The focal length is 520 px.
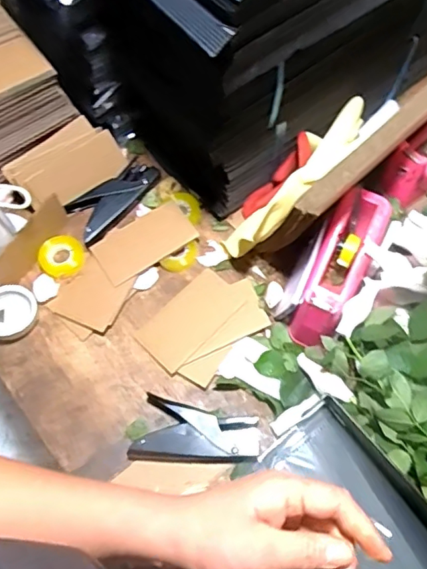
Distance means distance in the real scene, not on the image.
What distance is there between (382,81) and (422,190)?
7.41 inches

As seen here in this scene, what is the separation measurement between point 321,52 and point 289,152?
0.585 ft

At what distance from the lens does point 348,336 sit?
621 millimetres

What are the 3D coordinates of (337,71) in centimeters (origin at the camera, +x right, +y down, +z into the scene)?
(16.5, -28.2, 65.3)

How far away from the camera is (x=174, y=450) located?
2.095 feet

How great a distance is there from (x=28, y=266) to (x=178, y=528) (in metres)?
0.508

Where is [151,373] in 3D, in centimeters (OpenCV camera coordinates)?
(-7.6, 11.4, 70.0)

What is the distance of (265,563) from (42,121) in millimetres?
664

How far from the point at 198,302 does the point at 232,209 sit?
15.1 centimetres

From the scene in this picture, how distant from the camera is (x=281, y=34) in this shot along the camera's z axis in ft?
1.605

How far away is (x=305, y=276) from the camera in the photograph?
66.6 centimetres

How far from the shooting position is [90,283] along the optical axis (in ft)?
2.483

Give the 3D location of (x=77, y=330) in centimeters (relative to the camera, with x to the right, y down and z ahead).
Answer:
(-17.8, 5.9, 73.3)

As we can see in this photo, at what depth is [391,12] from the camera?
0.590 metres

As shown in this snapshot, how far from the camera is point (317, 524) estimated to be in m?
0.368

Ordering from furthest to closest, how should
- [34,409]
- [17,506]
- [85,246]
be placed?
[85,246]
[34,409]
[17,506]

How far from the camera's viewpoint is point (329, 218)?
26.77 inches

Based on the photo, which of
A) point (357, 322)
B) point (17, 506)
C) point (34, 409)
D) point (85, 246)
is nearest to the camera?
point (17, 506)

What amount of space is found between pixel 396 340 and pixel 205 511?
14.13 inches

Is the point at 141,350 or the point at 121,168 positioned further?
the point at 121,168

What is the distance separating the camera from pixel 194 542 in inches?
13.85

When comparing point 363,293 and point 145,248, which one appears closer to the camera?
point 363,293

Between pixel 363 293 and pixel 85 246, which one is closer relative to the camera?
pixel 363 293
